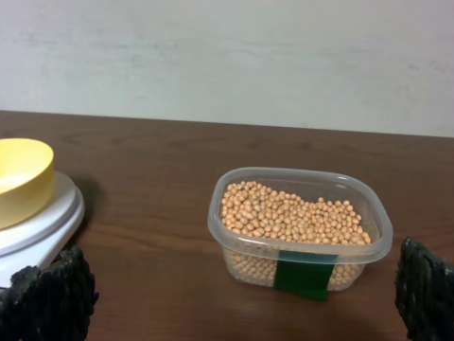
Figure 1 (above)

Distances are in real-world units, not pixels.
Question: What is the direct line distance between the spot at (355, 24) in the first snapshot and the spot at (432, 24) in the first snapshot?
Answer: 130 mm.

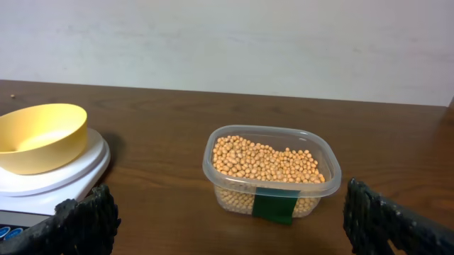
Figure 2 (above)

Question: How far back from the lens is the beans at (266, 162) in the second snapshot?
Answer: 299 mm.

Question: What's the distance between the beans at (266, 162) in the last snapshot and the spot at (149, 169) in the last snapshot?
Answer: 179 mm.

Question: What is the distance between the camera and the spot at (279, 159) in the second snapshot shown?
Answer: 312 mm.

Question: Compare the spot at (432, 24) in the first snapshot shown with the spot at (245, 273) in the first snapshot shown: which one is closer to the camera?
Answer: The spot at (245, 273) in the first snapshot shown.

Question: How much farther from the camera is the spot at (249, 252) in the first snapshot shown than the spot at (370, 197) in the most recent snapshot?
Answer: 163 mm.

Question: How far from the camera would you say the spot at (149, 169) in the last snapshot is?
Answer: 355 mm.

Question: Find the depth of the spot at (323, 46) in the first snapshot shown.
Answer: 532 mm.

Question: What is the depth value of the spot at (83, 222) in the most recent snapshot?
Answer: 77 mm.

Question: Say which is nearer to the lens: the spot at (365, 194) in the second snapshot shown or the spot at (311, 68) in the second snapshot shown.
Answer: The spot at (365, 194) in the second snapshot shown.

